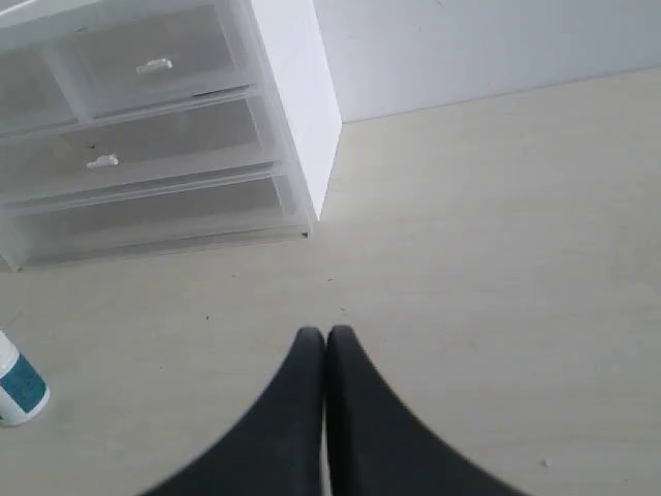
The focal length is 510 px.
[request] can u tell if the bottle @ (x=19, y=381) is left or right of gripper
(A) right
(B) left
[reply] B
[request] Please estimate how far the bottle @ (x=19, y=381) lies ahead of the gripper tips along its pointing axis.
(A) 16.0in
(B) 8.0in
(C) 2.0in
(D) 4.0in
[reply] B
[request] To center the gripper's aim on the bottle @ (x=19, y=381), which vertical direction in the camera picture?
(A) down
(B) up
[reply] A
